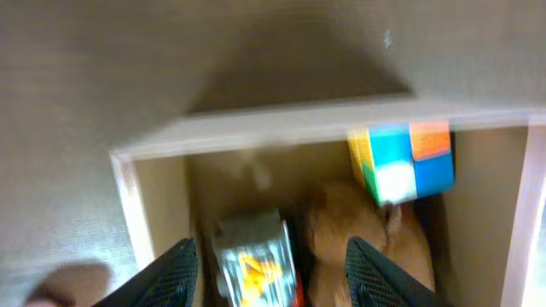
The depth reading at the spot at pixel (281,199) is 230 mm.
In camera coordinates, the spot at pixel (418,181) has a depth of 174 mm.
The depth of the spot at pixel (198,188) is 225 mm.
